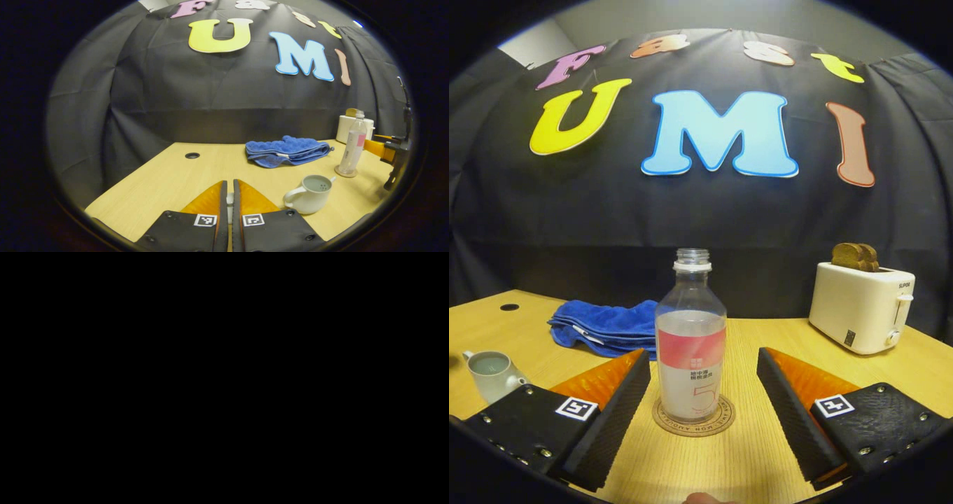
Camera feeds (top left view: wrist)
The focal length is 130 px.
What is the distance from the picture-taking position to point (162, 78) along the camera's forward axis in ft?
1.678

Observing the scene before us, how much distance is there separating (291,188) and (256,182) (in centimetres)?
9.4

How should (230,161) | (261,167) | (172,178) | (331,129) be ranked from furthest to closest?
(331,129), (230,161), (261,167), (172,178)

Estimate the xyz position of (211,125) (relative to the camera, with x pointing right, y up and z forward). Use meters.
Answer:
(-0.061, 0.001, 0.575)

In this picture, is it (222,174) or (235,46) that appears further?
(235,46)

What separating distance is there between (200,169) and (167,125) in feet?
1.153

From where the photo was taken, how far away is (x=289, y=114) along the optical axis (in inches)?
21.09

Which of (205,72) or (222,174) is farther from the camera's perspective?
(205,72)

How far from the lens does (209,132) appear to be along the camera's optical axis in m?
0.585

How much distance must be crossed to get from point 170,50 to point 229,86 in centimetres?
38.5

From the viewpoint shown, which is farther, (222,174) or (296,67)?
(296,67)

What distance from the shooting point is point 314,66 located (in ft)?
1.490

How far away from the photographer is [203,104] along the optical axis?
54.8cm

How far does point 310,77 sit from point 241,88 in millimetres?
383

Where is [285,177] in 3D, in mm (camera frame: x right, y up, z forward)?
(171, -166, 290)

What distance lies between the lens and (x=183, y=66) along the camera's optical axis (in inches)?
19.76

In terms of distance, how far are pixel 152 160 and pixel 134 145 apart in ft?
1.153

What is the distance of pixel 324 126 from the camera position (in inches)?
20.83

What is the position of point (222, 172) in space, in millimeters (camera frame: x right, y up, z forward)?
(-6, -156, 345)

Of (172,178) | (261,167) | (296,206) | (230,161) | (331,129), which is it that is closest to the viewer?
(296,206)

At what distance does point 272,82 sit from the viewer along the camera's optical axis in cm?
51.3

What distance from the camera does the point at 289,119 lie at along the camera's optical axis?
542mm

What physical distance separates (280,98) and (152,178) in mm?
610
